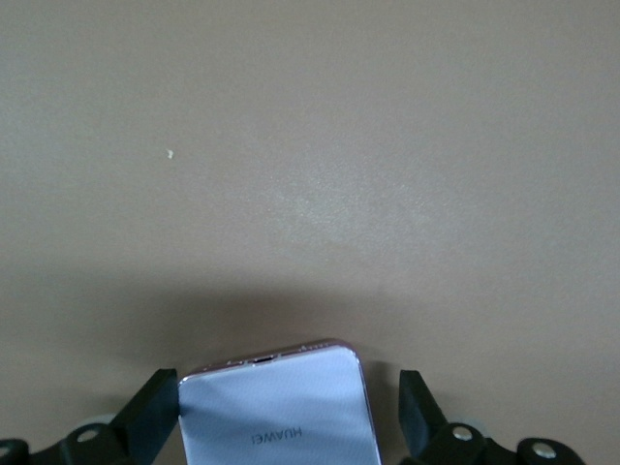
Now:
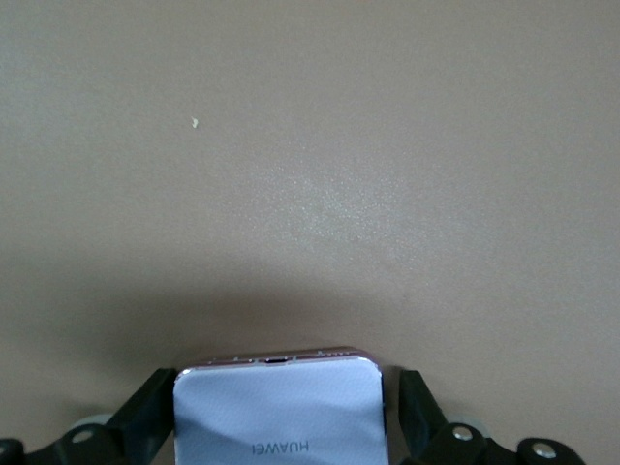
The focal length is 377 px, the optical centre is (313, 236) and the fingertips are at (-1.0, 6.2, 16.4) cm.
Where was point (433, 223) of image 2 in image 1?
[398, 218]
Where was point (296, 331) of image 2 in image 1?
[283, 329]
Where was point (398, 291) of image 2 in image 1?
[373, 284]
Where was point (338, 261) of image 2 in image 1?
[315, 263]
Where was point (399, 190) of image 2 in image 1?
[364, 192]
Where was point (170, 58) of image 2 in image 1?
[140, 98]
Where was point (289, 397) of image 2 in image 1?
[278, 390]
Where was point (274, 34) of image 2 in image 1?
[233, 63]
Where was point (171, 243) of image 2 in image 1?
[163, 265]
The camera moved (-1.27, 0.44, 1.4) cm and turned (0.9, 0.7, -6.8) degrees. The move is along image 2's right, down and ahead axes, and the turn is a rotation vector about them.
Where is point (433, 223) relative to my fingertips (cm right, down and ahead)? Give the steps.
In image 1: (398, 218)
Lens distortion: small
Without the rotation = (398, 218) rotated by (-0.9, -0.7, 6.8) degrees = (394, 234)
Shift in x = 394 - 433 = -39 px
Pixels from centre = 394 - 313 = 81 px
Depth = (focal length × move right - pixels from centre × move ahead) / shift = (377 × (-1.27) - 81 × 1.4) / (-39) = (-478.79 - 113.4) / (-39) = -592.19 / (-39) = 15.2 cm
Right of the camera = (x - centre x) × depth / focal length = (433 - 313) × 15.2 / 377 = 4.8 cm
Down from the camera = (y - centre y) × depth / focal length = (223 - 236) × 15.2 / 377 = -0.5 cm
Offset = (right, down, depth) - fingertips = (4.8, -0.5, 15.2) - (-1.0, 6.2, 16.4) = (5.8, -6.7, -1.2) cm
Between the fingers? no
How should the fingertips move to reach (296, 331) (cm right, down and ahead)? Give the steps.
In image 1: (283, 329)
Lens distortion: small
Without the rotation = (283, 329) rotated by (-0.9, -0.7, 6.8) degrees = (267, 331)
Shift in x = 267 - 296 = -29 px
Pixels from centre = 267 - 313 = -46 px
Depth = (focal length × move right - pixels from centre × move ahead) / shift = (377 × (-1.27) - (-46) × 1.4) / (-29) = (-478.79 - (-64.4)) / (-29) = -414.39 / (-29) = 14.3 cm
Right of the camera = (x - centre x) × depth / focal length = (296 - 313) × 14.3 / 377 = -0.6 cm
Down from the camera = (y - centre y) × depth / focal length = (331 - 236) × 14.3 / 377 = 3.6 cm
Offset = (right, down, depth) - fingertips = (-0.6, 3.6, 14.3) - (-1.0, 6.2, 16.4) = (0.4, -2.6, -2.1) cm
Between the fingers? no
